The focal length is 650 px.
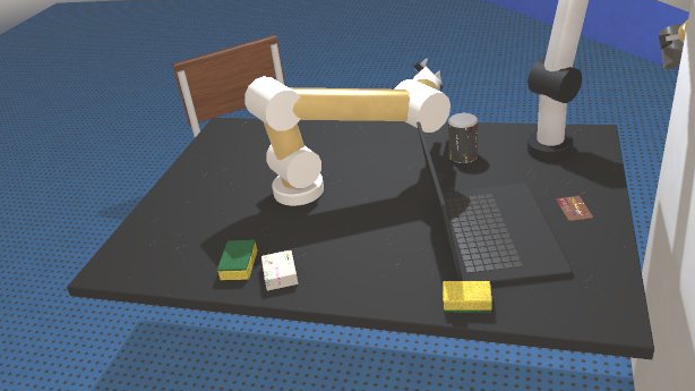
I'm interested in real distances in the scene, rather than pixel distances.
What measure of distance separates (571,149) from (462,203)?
1.128 ft

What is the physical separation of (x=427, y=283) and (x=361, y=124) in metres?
0.723

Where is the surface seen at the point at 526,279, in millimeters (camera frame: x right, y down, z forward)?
(353, 165, 1297)

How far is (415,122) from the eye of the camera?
1503 mm

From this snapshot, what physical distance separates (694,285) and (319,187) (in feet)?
2.812

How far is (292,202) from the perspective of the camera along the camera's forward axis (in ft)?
5.243

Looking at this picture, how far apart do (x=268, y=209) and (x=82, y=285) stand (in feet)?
1.509

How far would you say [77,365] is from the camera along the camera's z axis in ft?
7.792

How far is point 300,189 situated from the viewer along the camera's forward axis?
1.601m

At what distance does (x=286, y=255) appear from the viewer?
4.604 ft

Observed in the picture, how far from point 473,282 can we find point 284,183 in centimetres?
56.2

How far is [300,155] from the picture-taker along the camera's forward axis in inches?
60.80

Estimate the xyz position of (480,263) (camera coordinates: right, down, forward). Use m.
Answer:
(0.271, 0.138, 1.340)

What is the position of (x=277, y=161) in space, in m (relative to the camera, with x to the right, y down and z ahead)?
(-0.168, -0.082, 1.573)

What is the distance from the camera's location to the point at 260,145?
74.14 inches

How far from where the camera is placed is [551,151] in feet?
5.340

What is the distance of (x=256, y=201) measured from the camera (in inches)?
64.76

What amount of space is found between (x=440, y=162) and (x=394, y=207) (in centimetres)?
22.6
